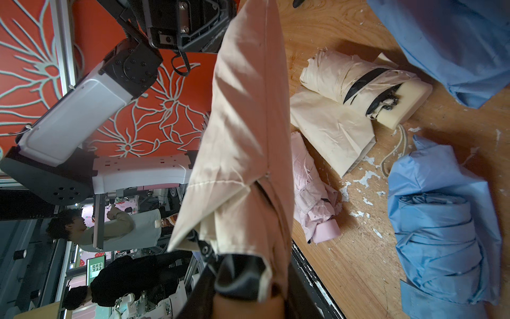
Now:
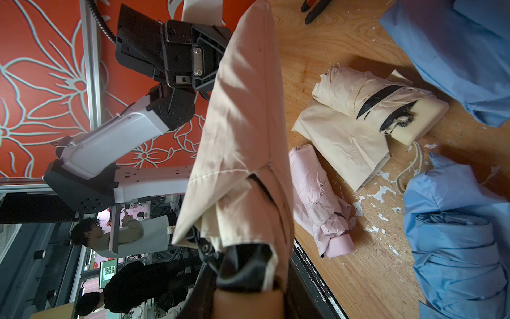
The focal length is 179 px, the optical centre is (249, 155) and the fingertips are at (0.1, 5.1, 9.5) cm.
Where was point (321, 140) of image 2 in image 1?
[309, 127]
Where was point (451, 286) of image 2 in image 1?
[430, 263]
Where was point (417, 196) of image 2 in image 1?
[401, 178]
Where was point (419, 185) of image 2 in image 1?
[402, 167]
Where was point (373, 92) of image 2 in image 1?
[360, 75]
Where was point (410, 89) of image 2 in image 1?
[395, 71]
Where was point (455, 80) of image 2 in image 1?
[440, 61]
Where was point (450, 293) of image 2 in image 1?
[429, 270]
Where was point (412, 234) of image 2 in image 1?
[395, 216]
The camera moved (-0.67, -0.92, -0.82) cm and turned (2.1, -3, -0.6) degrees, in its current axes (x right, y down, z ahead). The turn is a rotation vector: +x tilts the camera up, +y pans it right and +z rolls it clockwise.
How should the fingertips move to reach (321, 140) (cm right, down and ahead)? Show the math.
Same point in image 1: (309, 127)
Lens distortion: small
With the camera's turn undone = (309, 127) rotated by (-2.1, 3, 0.6) degrees = (320, 134)
Disparity in y = 134 - 140 = -6 px, too small to triangulate
Depth by eye: about 31.3 cm
Right of the camera: about 12.7 cm
Down from the camera: about -2.4 cm
Offset = (right, down, depth) - fingertips = (12.7, -2.4, 31.3) - (0.1, 5.1, 9.5) = (12.6, -7.5, 21.8) cm
Between the fingers? no
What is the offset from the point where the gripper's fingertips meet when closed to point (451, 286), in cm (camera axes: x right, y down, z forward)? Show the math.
Same point in image 1: (430, 263)
Lens distortion: small
With the camera's turn undone = (430, 263) rotated by (-2.1, 3, 0.6) degrees = (454, 281)
Disparity in y = 281 - 286 = -5 px, too small to triangulate
Depth by eye: about 16.6 cm
Right of the camera: about 18.7 cm
Down from the camera: about 11.3 cm
Offset = (right, down, depth) - fingertips = (18.7, 11.3, 16.6) - (0.1, 5.1, 9.5) = (18.6, 6.2, 7.1) cm
Between the fingers? no
